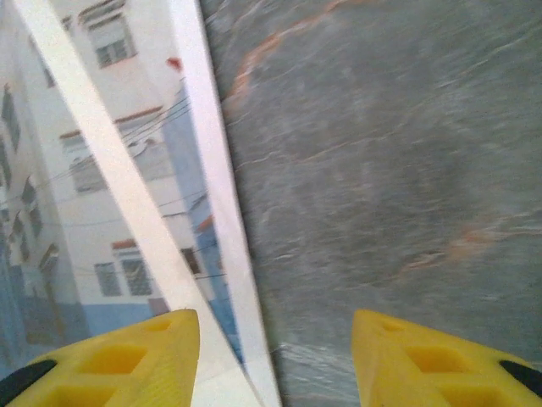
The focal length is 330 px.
<question>Could you tell me how far apart the spot at pixel (x=354, y=105) and the grey stone-look tabletop at (x=381, y=170) really are in mm? Digits only.</question>
<answer>27</answer>
<question>How far is the spot at pixel (x=493, y=38) from me, looking through this camera in mm? Digits only.</question>
<answer>109</answer>
<question>Camera-to-grey stone-look tabletop at (x=381, y=170) range in mm? Digits only.</question>
<answer>128</answer>
<question>Could you figure out which of the spot at pixel (x=354, y=105) and the spot at pixel (x=70, y=201) is farther away?</question>
<answer>spot at pixel (x=70, y=201)</answer>
<question>From the camera, how far is the spot at pixel (x=284, y=298) in mm? Digits only.</question>
<answer>152</answer>
